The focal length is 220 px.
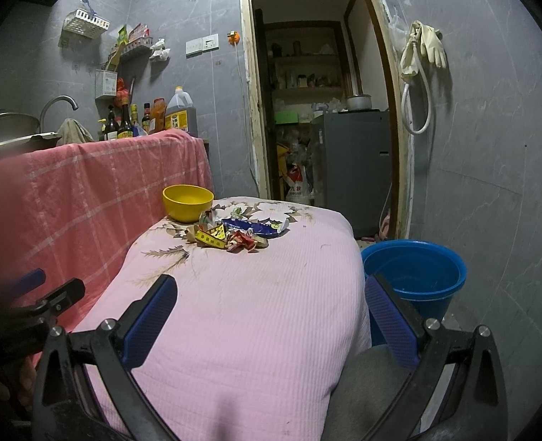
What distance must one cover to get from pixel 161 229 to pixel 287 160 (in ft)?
5.184

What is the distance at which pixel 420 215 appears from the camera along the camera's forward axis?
3.119 ft

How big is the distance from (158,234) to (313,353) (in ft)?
1.314

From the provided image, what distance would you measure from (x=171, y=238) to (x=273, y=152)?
1.457 meters

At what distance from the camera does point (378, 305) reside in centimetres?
9.0

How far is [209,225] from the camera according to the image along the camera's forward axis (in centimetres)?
49.9

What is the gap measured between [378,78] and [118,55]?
67.68 inches

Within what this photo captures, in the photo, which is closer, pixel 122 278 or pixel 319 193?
pixel 122 278

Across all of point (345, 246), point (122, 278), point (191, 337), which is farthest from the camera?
point (345, 246)

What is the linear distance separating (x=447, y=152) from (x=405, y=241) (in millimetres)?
546

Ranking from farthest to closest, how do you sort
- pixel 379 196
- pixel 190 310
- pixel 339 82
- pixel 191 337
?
pixel 339 82
pixel 379 196
pixel 190 310
pixel 191 337

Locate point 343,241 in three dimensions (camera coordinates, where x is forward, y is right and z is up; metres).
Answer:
(0.422, 0.145, -0.043)

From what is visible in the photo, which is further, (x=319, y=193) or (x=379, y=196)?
(x=319, y=193)

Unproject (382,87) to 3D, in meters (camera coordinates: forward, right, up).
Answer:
(1.229, 0.821, 0.959)

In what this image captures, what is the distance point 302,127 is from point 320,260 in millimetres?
1829

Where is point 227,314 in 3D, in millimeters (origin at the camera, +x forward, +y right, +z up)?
(246, -52, -114)

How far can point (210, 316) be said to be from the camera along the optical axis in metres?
0.242

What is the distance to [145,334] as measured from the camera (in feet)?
0.228

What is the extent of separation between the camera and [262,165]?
0.974 metres

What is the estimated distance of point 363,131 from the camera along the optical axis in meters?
1.206

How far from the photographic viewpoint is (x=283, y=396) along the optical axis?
15.1 centimetres

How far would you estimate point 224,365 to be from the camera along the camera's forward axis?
178mm

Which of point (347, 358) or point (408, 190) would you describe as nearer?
point (347, 358)
